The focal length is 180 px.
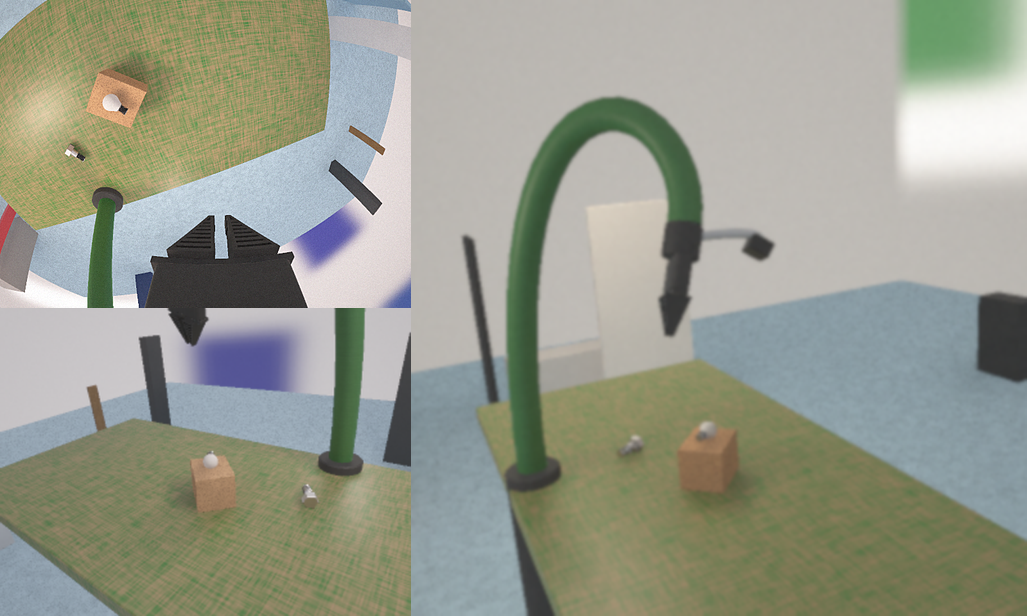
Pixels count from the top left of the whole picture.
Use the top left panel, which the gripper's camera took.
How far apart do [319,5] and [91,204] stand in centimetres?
84.7

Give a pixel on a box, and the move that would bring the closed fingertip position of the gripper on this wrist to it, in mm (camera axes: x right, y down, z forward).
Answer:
(123,91), offset (-143, -159, 100)

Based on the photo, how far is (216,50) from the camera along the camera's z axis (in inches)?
12.49

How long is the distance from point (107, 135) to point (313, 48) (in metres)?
0.554

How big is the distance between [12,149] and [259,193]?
7.686 feet

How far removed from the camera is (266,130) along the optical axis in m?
0.462

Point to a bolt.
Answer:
(74,152)

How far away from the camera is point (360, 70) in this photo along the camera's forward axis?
5.245 ft

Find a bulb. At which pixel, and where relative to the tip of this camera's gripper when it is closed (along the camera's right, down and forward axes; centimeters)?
(114,104), offset (-15.0, -13.3, 8.4)

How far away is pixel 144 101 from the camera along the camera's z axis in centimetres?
33.6

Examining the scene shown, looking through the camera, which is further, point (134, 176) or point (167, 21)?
point (134, 176)

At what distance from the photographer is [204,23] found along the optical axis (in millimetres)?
280

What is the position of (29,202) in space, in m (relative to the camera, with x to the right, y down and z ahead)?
(-0.567, 0.158, 0.359)

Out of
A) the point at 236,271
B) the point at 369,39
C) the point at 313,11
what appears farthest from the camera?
the point at 369,39

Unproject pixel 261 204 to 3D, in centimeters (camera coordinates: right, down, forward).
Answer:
(78.4, 71.2, 237.7)

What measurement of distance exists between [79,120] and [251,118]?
402 millimetres

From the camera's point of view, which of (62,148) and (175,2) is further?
(62,148)

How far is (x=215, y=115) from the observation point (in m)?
0.397

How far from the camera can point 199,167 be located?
46.5 centimetres

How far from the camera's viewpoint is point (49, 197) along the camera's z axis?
1.234 feet
